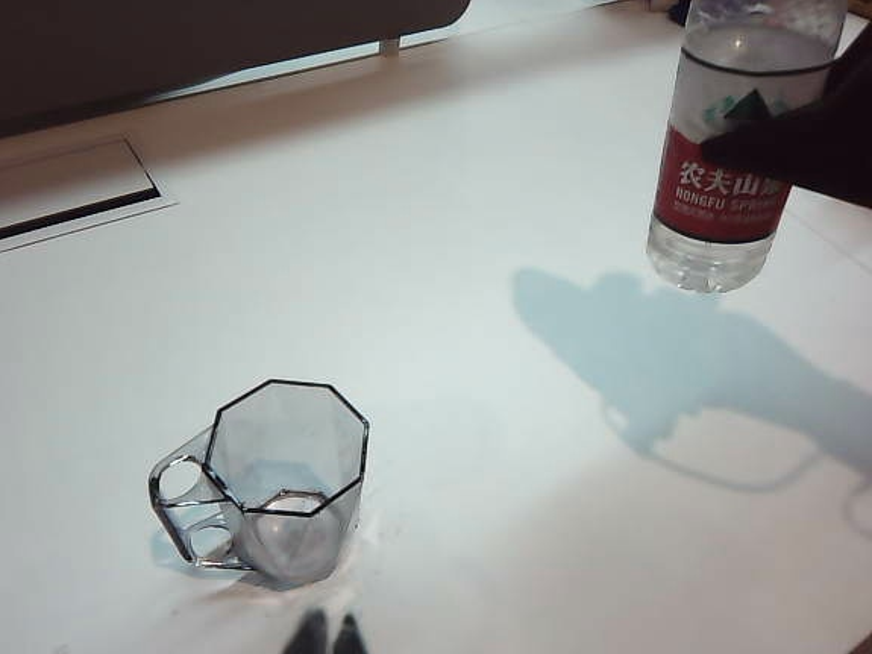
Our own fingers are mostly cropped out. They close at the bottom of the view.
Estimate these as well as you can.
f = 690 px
**Question:** Sideways distance, fingertips to the mug at <290, 477>?
**Answer:** 6.0 cm to the left

**Question:** Relative to the TCP, is the bottle at <725, 166> off to the right? (Y/N)
**Answer:** Y

**Question:** If the end effector travels 50 cm straight along where it's pointed, does it stop short of the mug at <290, 477>? (Y/N)
**Answer:** N

**Question:** Along the approach direction, how far must the gripper still advance to reach the bottle at <725, 166>?
**Answer:** 26.6 cm

